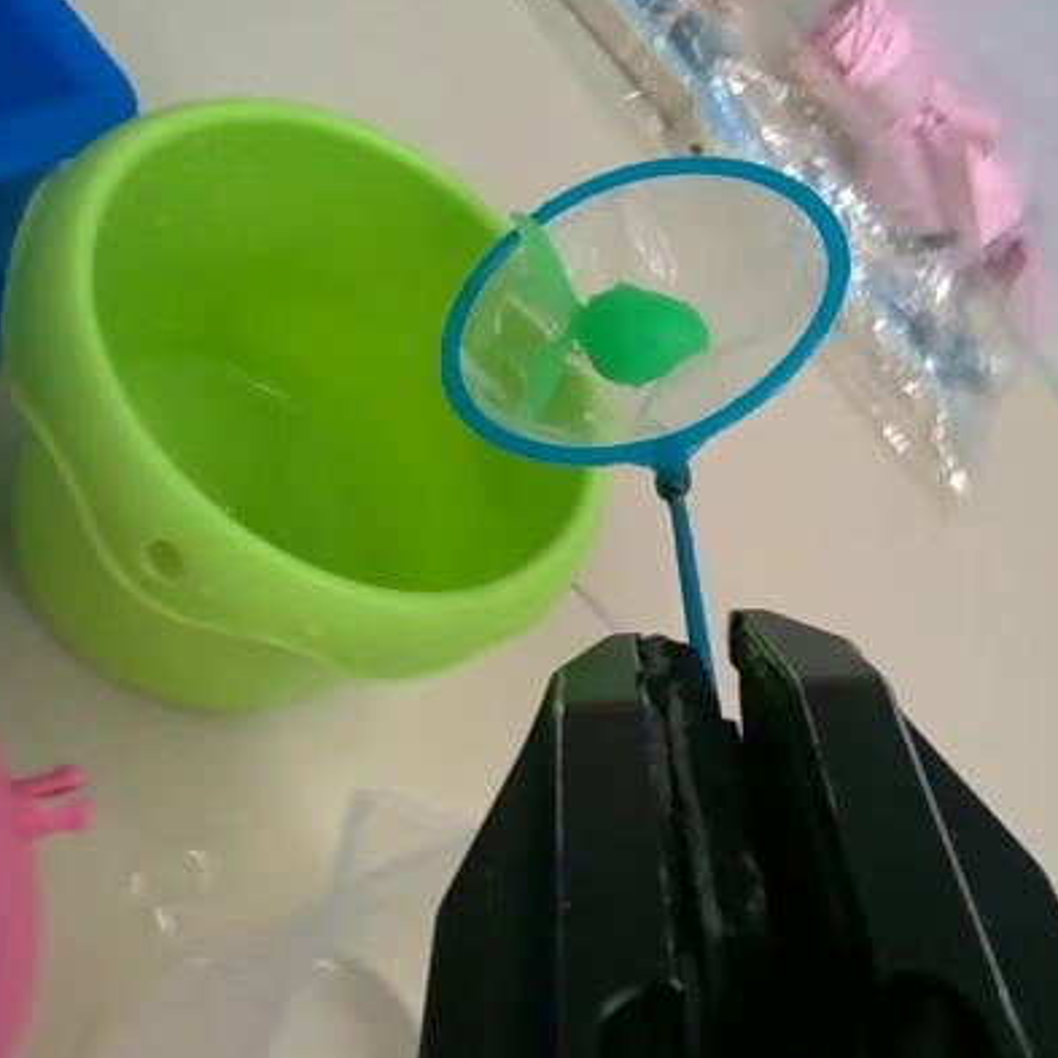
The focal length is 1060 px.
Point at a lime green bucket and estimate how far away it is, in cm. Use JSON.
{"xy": [216, 561], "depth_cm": 17.2}
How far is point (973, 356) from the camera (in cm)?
53.7
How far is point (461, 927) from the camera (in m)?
0.06
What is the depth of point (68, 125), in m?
0.20
